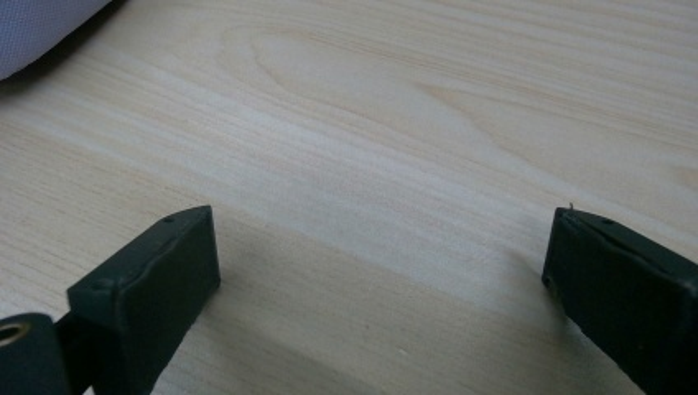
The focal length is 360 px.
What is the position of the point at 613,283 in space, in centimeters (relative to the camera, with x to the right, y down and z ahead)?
(5.0, 1.6, 6.6)

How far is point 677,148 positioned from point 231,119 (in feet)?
0.502

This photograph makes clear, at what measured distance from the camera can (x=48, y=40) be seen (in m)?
0.129

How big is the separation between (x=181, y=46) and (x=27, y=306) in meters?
0.104

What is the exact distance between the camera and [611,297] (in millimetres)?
67

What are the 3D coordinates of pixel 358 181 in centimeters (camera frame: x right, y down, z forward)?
(0.3, -0.5, 11.4)

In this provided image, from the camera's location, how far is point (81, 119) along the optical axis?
126 mm

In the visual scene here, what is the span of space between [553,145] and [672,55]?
0.074m

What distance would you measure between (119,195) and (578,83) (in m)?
0.166

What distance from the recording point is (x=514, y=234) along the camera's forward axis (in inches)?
4.16

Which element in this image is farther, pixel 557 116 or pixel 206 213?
pixel 557 116

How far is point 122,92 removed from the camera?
0.132 metres

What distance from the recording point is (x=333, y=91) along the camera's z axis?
132mm

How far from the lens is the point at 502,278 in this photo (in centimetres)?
9.9

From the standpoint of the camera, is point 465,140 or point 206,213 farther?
point 465,140

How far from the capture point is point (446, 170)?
11.6cm

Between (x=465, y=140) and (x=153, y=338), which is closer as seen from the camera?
(x=153, y=338)

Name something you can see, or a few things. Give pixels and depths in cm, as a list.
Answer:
- grey case (40, 25): 12.4 cm
